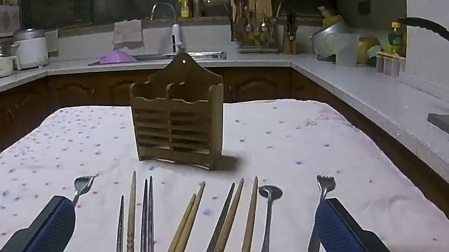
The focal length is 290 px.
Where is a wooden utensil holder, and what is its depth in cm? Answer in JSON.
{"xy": [178, 107], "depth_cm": 45.8}
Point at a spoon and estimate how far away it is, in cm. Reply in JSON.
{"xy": [272, 192], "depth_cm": 38.6}
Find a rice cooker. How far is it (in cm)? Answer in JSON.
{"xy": [29, 43], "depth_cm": 169.5}
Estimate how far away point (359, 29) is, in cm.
159.3
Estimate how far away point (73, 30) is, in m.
2.06
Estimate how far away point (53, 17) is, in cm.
218.3
